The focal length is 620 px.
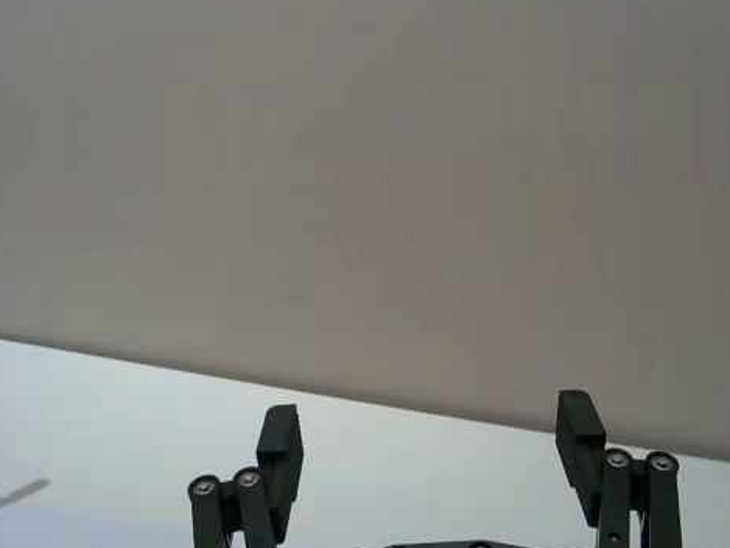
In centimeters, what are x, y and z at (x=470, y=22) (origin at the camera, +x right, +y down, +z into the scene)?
(5.8, -13.9, 33.0)

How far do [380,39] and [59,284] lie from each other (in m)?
0.346

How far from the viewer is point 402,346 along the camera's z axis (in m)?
0.449

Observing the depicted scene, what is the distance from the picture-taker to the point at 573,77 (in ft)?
1.070

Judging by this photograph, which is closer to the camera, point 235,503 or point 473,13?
point 235,503

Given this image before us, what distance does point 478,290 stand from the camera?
0.408m

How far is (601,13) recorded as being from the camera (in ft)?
1.008

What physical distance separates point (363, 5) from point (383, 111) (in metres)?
0.061

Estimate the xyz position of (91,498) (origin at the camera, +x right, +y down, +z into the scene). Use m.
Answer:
(-0.170, 0.141, 0.397)

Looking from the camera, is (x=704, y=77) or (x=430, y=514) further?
(x=430, y=514)

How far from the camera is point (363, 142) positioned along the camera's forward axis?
0.384m

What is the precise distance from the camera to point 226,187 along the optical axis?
43.1cm

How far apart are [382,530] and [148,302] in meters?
0.262

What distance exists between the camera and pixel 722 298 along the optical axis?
1.173ft

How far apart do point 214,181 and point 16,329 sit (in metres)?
0.271

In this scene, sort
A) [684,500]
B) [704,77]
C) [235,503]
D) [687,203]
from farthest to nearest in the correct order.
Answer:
[684,500]
[687,203]
[704,77]
[235,503]

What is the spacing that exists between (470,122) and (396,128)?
0.152 ft

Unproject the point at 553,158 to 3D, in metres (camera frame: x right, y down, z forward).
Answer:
(0.110, -0.068, 0.351)

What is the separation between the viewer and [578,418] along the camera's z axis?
0.504 ft

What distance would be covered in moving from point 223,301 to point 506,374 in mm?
220

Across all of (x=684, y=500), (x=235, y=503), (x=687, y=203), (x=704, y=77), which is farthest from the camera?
(x=684, y=500)

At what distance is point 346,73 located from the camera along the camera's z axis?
36.6 centimetres

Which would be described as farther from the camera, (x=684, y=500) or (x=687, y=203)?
(x=684, y=500)
